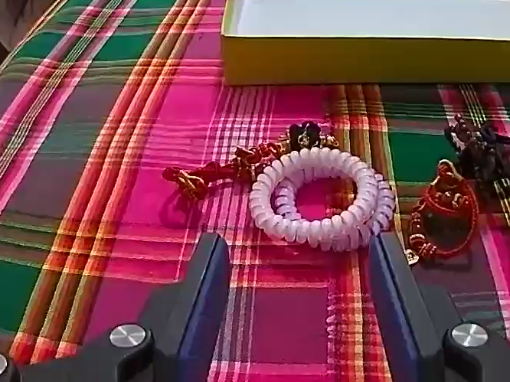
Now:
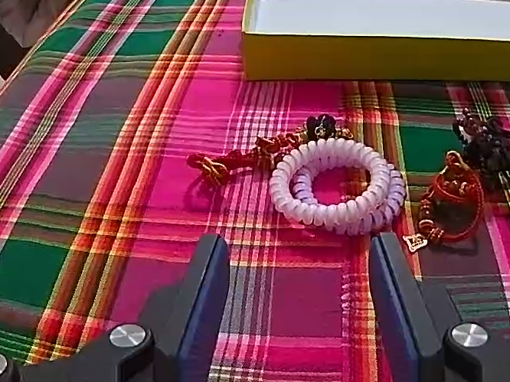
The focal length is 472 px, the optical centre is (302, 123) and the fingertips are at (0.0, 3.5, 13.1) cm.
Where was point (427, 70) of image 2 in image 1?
[418, 72]
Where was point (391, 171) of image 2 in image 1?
[379, 182]
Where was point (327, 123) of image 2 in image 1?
[311, 131]
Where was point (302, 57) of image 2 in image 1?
[286, 60]
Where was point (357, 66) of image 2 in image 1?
[344, 69]
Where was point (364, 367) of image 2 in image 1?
out of view
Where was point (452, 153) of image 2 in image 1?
[445, 162]
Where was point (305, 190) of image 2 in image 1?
[287, 203]
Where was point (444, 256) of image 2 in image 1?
[437, 273]
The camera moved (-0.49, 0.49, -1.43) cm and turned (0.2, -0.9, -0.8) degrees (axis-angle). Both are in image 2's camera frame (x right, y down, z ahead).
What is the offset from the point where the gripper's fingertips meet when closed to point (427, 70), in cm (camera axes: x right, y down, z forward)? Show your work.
In image 1: (418, 72)
Lens distortion: small
Corrected for the turn = (418, 72) rotated by (-0.2, 0.9, 0.8) degrees = (427, 75)
Shift in y = 75 − 70 = 5 px, too small to triangulate
Depth by eye ≈ 29.2 cm
Right of the camera ≈ 8.0 cm
Down from the camera ≈ -3.4 cm
Offset = (right, down, depth) − fingertips = (8.0, -3.4, 29.2) − (0.0, 3.5, 13.1) = (8.0, -6.9, 16.1) cm
Between the fingers? no
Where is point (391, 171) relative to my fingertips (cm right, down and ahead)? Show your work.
In image 1: (379, 182)
Lens distortion: small
Corrected for the turn = (379, 182) rotated by (-0.2, 0.9, 0.8) degrees = (386, 185)
Shift in y = 185 − 171 = 14 px
Pixels from centre = 185 − 123 = 62 px
Depth = (focal length × move down − pixels from centre × move ahead) ÷ shift = (472 × 0.49 − 62 × (-1.43)) ÷ 14 = (231.28 − (-88.66)) ÷ 14 = 319.94 ÷ 14 = 22.9 cm
Right of the camera = (x − centre x) × depth ÷ focal length = (391 − 302) × 22.9 ÷ 472 = 4.3 cm
Down from the camera = (y − centre y) × depth ÷ focal length = (171 − 123) × 22.9 ÷ 472 = 2.3 cm
Offset = (right, down, depth) − fingertips = (4.3, 2.3, 22.9) − (0.0, 3.5, 13.1) = (4.3, -1.2, 9.8) cm
Between the fingers? no
